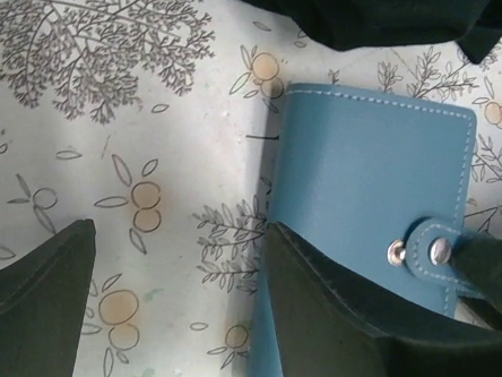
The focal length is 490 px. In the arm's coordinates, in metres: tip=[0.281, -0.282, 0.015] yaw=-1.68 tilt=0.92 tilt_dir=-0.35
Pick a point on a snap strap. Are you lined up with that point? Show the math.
Snap strap: pixel (430, 250)
Where the gripper would land if lowered straight down: (170, 227)
Offset right in the picture ≈ 0.084 m
Offset up in the picture ≈ -0.008 m
Picture right, in the arm's axes = (cos(yaw), sin(yaw)) = (cos(-1.68), sin(-1.68)) = (-0.109, -0.994)
Picture up, in the arm's axes = (-sin(yaw), cos(yaw)) = (0.994, -0.109)
Move = offset right × picture right + offset up × picture up = 0.084 × (-0.109, -0.994) + (-0.008) × (0.994, -0.109) = (-0.017, -0.083) m
Target = tip + move = (0.281, -0.282) + (-0.017, -0.083) = (0.264, -0.365) m
Distance to move = √((-0.017)² + (-0.083)²) = 0.085 m
Lined up (within 0.02 m)? 0.085 ≥ 0.02, so no
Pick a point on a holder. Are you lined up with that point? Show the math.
Holder: pixel (368, 178)
Where the gripper would land if lowered straight down: (170, 227)
Offset right in the picture ≈ 0.062 m
Offset up in the picture ≈ 0.017 m
Picture right, in the arm's axes = (cos(yaw), sin(yaw)) = (cos(-1.68), sin(-1.68)) = (-0.109, -0.994)
Picture up, in the arm's axes = (-sin(yaw), cos(yaw)) = (0.994, -0.109)
Move = offset right × picture right + offset up × picture up = 0.062 × (-0.109, -0.994) + 0.017 × (0.994, -0.109) = (0.010, -0.063) m
Target = tip + move = (0.281, -0.282) + (0.010, -0.063) = (0.291, -0.345) m
Distance to move = √(0.010² + (-0.063)²) = 0.064 m
Lined up (within 0.02 m)? 0.064 ≥ 0.02, so no
